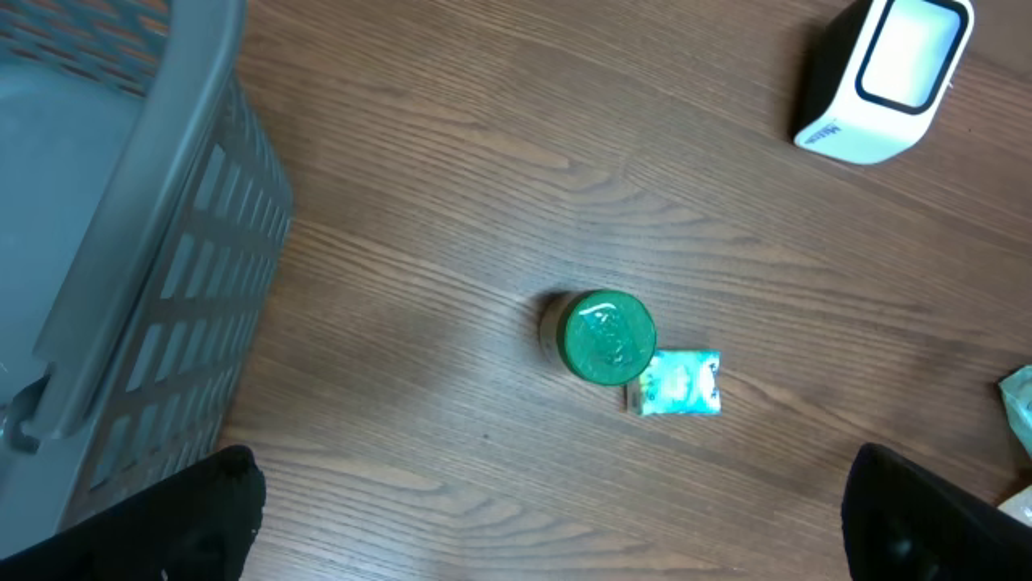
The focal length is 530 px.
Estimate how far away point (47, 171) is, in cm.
35.4
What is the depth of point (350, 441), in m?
0.406
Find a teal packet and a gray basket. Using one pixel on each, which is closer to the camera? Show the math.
Teal packet: pixel (674, 388), depth ~ 41.6 cm
Gray basket: pixel (145, 194), depth ~ 13.3 cm
Comparison: 13.3 < 41.6
Closer: gray basket
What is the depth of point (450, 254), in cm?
42.3
